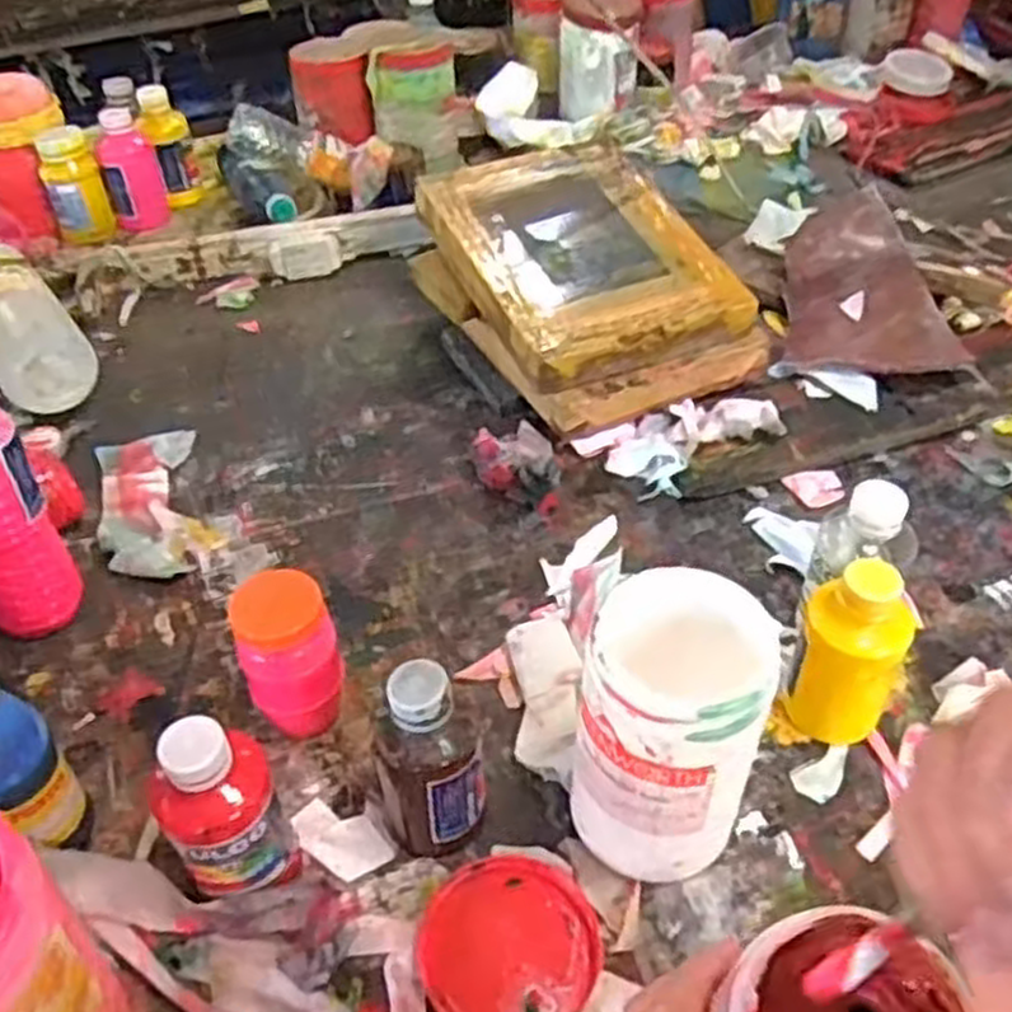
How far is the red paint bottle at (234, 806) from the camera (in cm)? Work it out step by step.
Opposite edges: (185, 716), (247, 892)
True size ~ 10.0 cm
Size in the image = sqrt((247 - 185)**2 + (892 - 716)**2) = 187 px
Focal length ~ 980 px
Distance = focal length * true size / size in the image = 980 * 10.0 / 187 = 52.4 cm
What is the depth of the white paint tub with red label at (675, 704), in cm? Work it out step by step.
Opposite edges: (718, 574), (621, 875)
True size ~ 17.1 cm
Size in the image = sqrt((718 - 621)**2 + (875 - 574)**2) = 316 px
Distance = focal length * true size / size in the image = 980 * 17.1 / 316 = 53.0 cm
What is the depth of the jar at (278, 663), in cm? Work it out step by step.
Opposite edges: (269, 569), (309, 738)
True size ~ 10.8 cm
Size in the image = sqrt((309 - 269)**2 + (738 - 569)**2) = 174 px
Distance = focal length * true size / size in the image = 980 * 10.8 / 174 = 60.8 cm
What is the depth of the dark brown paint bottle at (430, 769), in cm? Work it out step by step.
Opposite edges: (416, 658), (439, 856)
True size ~ 11.1 cm
Size in the image = sqrt((439 - 416)**2 + (856 - 658)**2) = 199 px
Distance = focal length * true size / size in the image = 980 * 11.1 / 199 = 54.7 cm
